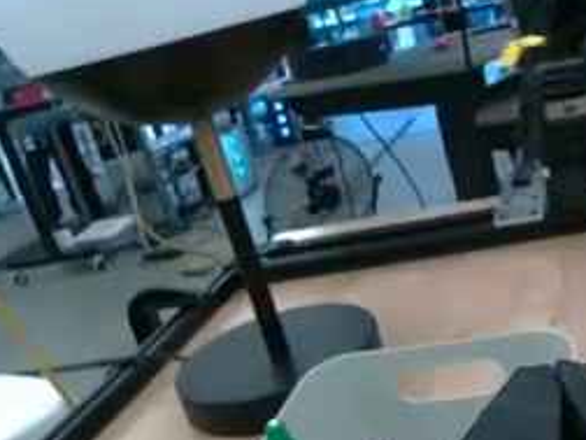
* **the spot at pixel 575,415 depth (from camera):** 0.08 m.
* **the spot at pixel 210,371 camera range:** 0.57 m.
* **Euclidean the spot at pixel 356,185–the spot at pixel 384,89:** 2.35 m.
